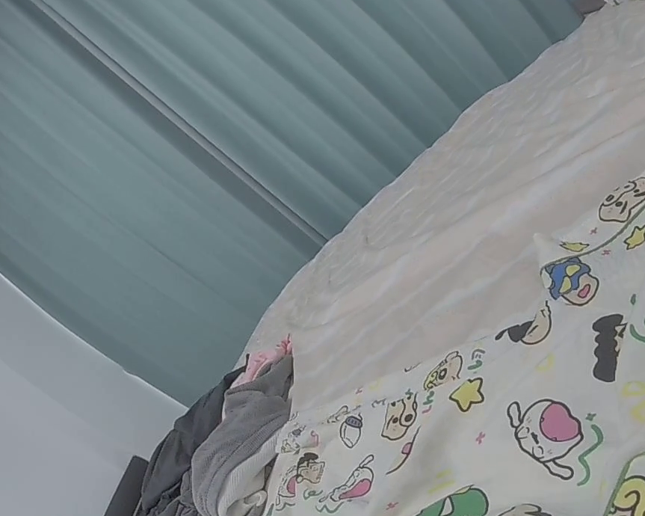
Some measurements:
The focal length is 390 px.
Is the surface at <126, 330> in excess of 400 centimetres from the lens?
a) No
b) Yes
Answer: a
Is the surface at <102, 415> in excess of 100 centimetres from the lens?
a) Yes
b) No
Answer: a
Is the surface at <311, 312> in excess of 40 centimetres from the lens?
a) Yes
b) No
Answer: a
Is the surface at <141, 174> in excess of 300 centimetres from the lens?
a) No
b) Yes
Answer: a
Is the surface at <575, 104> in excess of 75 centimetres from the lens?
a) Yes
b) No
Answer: b
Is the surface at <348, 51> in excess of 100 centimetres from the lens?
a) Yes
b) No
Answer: a
